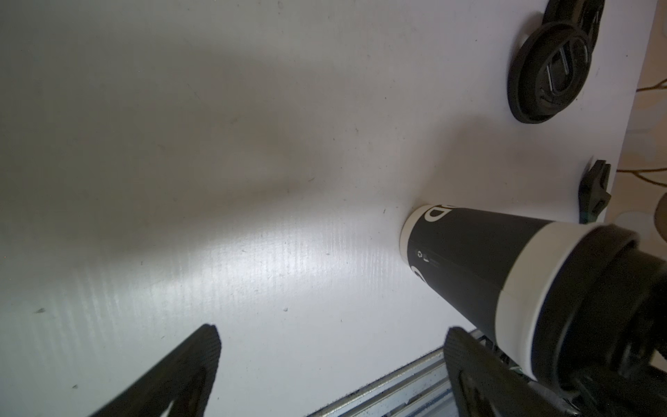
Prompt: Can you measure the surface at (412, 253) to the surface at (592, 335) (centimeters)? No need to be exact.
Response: Roughly 11cm

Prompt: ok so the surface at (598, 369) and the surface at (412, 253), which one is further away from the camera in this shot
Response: The surface at (412, 253)

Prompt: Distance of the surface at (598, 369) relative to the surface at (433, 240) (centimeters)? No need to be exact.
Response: Roughly 9cm

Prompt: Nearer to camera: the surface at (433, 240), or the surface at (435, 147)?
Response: The surface at (433, 240)

